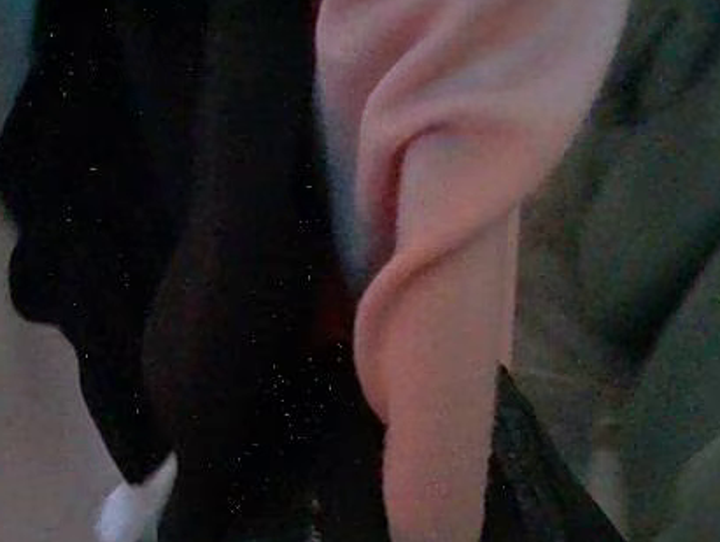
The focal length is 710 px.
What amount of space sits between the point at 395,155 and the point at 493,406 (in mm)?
24

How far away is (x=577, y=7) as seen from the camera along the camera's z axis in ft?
0.21

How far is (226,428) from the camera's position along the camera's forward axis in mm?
73

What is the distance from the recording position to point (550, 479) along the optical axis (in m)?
0.06

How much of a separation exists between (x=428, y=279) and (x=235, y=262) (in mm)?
23

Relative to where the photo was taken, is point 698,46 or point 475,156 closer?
point 475,156

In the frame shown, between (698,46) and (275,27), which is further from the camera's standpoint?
(698,46)

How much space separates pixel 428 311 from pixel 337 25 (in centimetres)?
3.0

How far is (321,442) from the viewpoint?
65 mm

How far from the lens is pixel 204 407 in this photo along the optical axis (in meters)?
0.07

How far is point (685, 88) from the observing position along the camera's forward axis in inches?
23.96

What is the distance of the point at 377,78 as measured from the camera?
6.8 cm

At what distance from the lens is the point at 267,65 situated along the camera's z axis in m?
0.08

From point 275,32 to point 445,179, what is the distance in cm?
2.9

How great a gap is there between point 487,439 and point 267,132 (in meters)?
0.04

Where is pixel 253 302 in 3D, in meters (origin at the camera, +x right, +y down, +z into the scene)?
(-0.011, 0.003, 0.073)

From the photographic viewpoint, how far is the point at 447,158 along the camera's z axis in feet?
0.20

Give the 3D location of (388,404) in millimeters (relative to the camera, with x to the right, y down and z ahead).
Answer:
(2, 12, 62)

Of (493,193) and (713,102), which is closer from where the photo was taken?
(493,193)

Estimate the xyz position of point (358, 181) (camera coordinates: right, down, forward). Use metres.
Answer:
(0.000, -0.008, 0.068)
